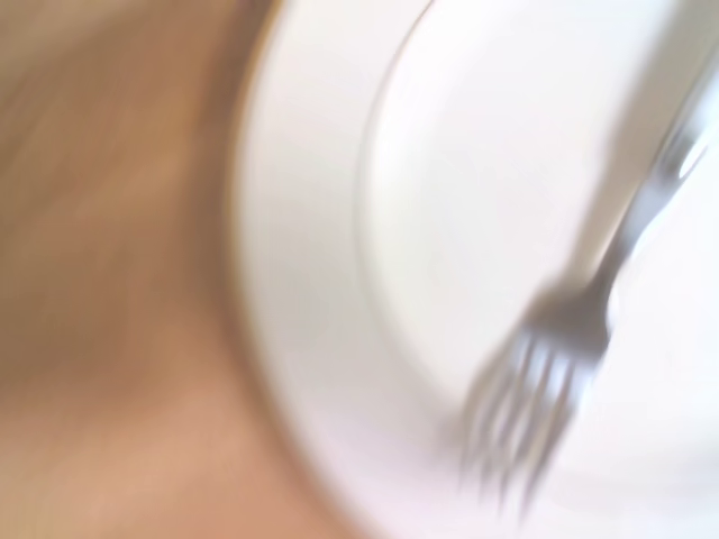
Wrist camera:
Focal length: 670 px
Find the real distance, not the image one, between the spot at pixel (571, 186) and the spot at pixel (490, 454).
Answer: I'd say 88 millimetres.
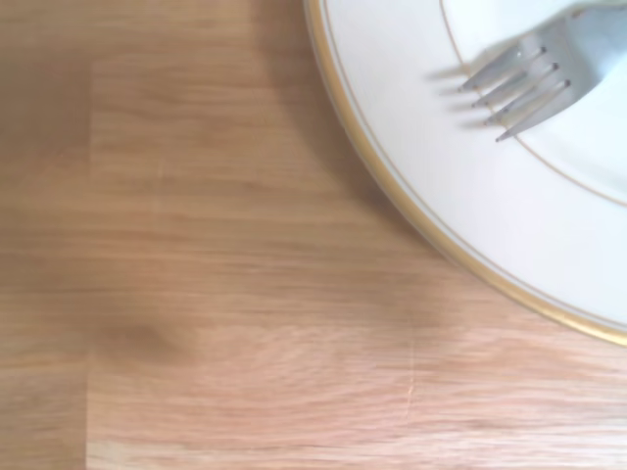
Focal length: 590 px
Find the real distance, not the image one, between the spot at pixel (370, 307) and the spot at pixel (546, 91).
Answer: I'd say 84 millimetres.
